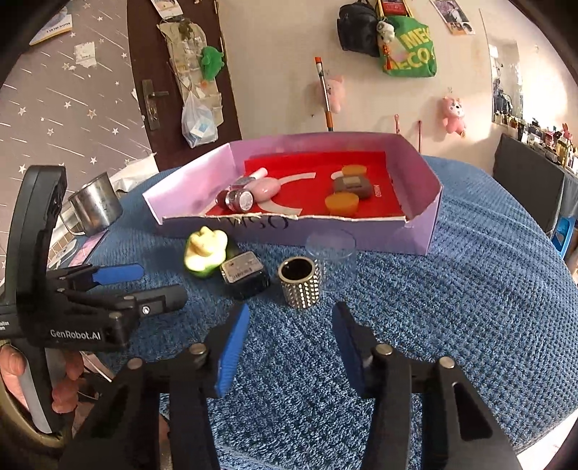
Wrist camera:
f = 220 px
Measure the straight-line distance from the surface at (384, 89) to the surface at (153, 200). Tell me briefly.
1.339 m
the camera and the black box at (244, 277) more than 0.2 m apart?
No
